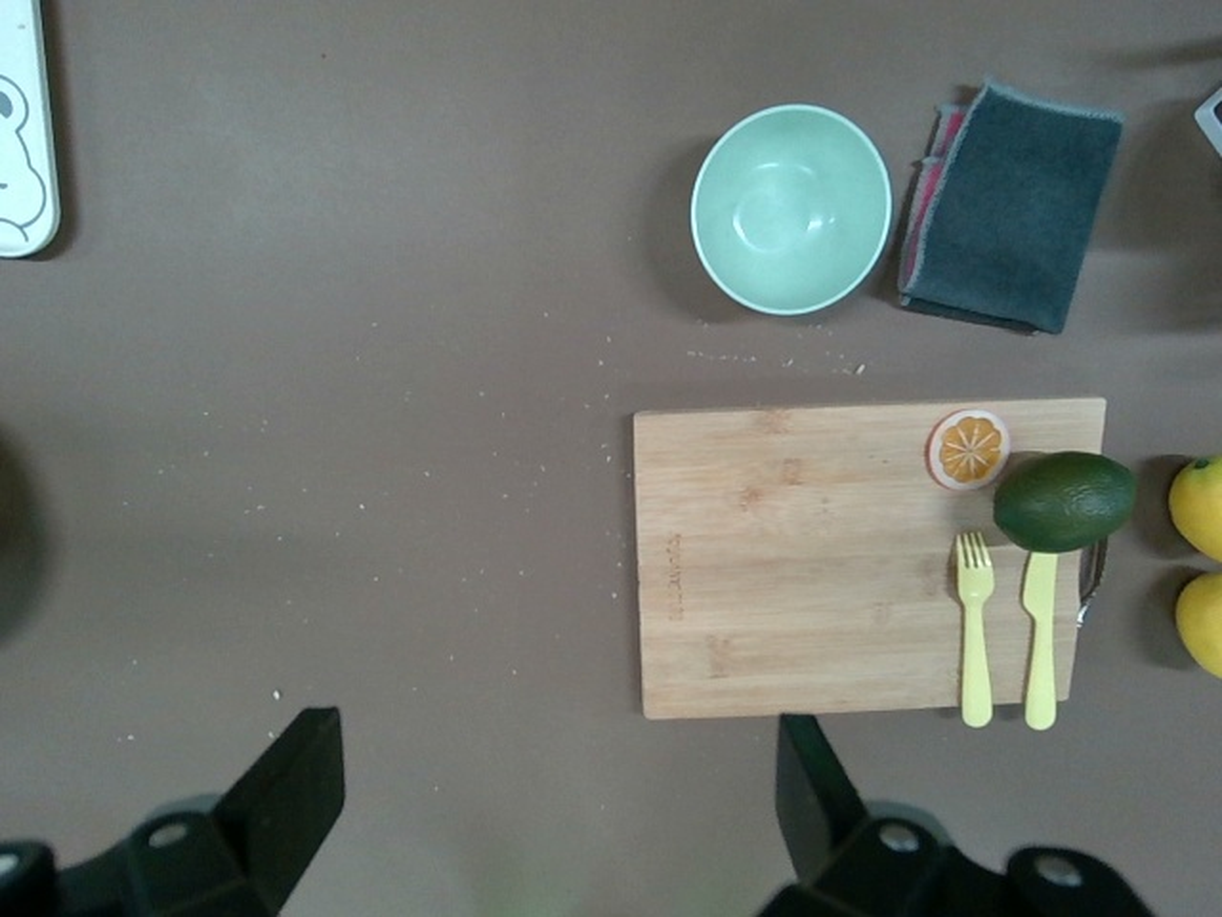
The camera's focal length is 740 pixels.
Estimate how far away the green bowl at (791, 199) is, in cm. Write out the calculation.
Real size ~ 12.2 cm
Edges: (791, 106), (791, 314)
Apparent size = 314 - 106 = 208 px
Depth = focal length * real size / apparent size = 740 * 12.2 / 208 = 43.4 cm
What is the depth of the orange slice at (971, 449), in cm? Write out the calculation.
Real size ~ 5.6 cm
Edges: (928, 449), (1009, 449)
Apparent size = 1009 - 928 = 81 px
Depth = focal length * real size / apparent size = 740 * 5.6 / 81 = 51.2 cm
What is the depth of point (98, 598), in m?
0.557
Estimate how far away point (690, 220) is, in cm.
49.2
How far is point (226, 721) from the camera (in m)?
0.583
